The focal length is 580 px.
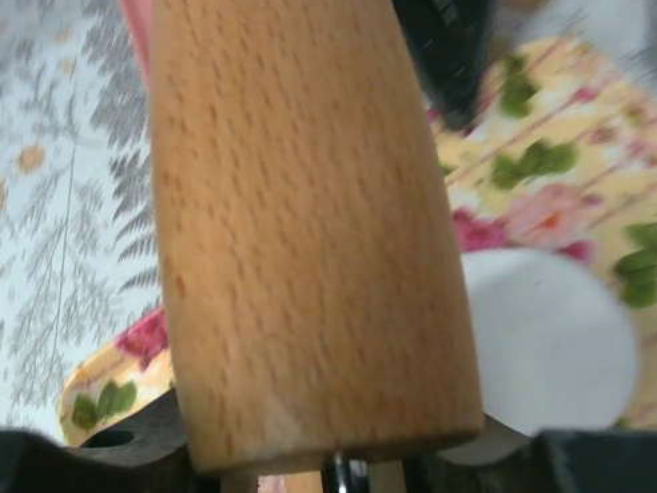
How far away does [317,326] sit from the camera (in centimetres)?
6.1

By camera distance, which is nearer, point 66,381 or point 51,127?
point 66,381

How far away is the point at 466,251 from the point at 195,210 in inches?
7.69

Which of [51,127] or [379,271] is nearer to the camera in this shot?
[379,271]

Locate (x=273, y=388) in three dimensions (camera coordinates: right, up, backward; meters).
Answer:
(-0.006, -0.015, -0.061)

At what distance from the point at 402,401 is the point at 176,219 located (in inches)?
1.33

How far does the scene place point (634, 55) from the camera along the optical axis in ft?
0.840

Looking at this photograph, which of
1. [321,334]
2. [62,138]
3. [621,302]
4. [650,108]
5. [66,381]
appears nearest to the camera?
[321,334]

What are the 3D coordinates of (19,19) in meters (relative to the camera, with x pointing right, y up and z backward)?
(-0.225, 0.165, -0.414)

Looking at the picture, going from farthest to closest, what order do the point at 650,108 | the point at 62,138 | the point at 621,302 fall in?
the point at 62,138 → the point at 650,108 → the point at 621,302

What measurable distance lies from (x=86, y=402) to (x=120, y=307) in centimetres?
5.1

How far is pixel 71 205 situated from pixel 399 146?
0.311 m

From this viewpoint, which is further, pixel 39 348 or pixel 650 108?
pixel 39 348

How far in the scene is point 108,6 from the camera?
15.15 inches

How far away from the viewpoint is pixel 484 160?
0.853 feet

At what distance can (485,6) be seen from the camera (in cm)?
23.5

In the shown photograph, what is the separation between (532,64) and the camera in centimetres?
26.9

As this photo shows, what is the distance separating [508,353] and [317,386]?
0.563 feet

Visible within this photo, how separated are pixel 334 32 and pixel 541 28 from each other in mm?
238

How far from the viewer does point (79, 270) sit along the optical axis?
31.9 cm

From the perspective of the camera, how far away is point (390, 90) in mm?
74

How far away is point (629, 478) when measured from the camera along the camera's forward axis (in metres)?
0.032

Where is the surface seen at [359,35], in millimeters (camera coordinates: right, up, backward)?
(4, 27, -74)
